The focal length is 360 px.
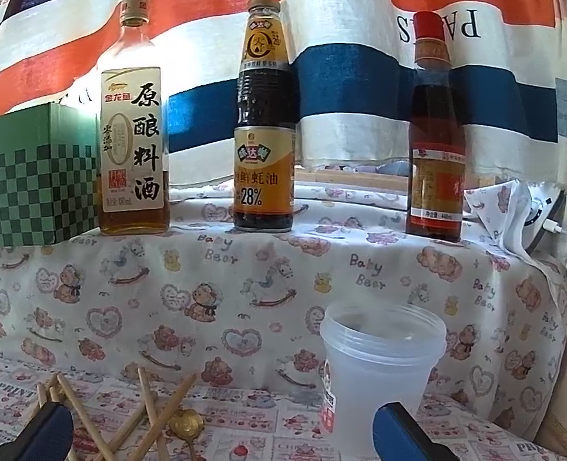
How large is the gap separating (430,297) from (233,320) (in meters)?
0.187

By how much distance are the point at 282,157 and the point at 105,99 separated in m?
0.176

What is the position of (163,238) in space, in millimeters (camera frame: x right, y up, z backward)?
(-106, -5, -309)

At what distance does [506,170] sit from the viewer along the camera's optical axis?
1.077 feet

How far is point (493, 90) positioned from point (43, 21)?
1.657ft

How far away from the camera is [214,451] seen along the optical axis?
9.01 inches

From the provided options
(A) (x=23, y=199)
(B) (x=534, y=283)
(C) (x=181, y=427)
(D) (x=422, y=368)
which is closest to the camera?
(D) (x=422, y=368)

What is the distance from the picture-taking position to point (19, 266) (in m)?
0.295

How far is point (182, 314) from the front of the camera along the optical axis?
0.314m

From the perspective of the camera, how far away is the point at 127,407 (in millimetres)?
270

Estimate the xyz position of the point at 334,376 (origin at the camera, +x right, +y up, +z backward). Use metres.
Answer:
(0.039, -0.102, -0.242)

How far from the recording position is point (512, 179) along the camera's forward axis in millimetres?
333

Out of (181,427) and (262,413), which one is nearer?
(181,427)

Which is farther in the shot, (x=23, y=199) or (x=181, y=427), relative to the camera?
(x=23, y=199)

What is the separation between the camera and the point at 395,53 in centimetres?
33.5

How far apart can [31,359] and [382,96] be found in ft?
1.520

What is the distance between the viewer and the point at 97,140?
0.302 m

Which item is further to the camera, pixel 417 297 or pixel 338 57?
pixel 417 297

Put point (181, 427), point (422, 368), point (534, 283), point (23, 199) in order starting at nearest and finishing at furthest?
point (422, 368), point (181, 427), point (23, 199), point (534, 283)

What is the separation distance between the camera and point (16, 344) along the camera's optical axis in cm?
31.3

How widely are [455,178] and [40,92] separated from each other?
1.645ft

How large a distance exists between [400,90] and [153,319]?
33.9 centimetres

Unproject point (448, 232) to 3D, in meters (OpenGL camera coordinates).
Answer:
(0.172, 0.004, -0.350)
